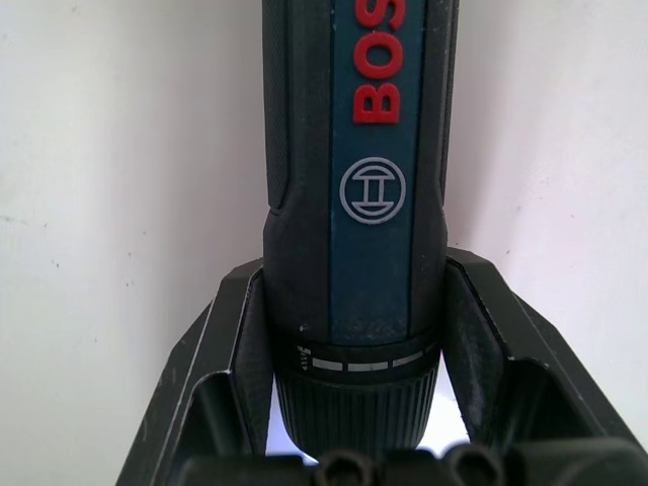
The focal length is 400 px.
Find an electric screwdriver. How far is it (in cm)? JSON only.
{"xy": [358, 70], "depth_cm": 6.3}
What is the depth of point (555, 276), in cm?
11.1
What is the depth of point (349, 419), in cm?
8.1
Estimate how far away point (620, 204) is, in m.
0.105
